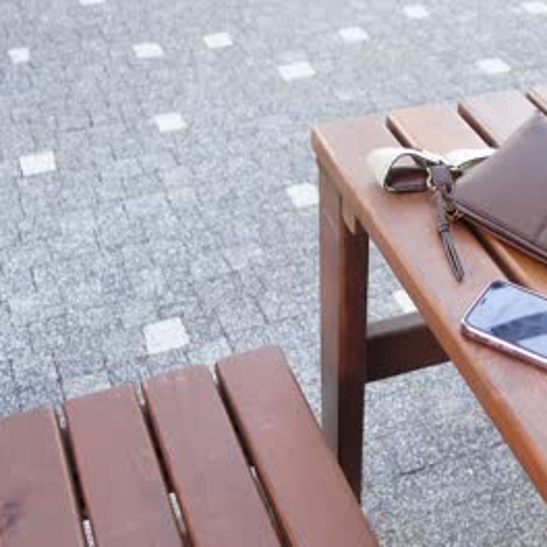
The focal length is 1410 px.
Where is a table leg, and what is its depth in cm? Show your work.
Pixel: (344, 330)
Edges: (324, 177), (357, 496)
Size in pixels = sqrt((357 - 324)^2 + (496 - 177)^2) = 321 px
Physical size: about 33.8 cm
Depth = focal length * physical size / size in pixels = 1410 * 33.8 / 321 = 148.5 cm
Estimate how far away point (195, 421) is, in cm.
131.5
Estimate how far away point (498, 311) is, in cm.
115.1
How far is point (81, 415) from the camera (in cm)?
131.6
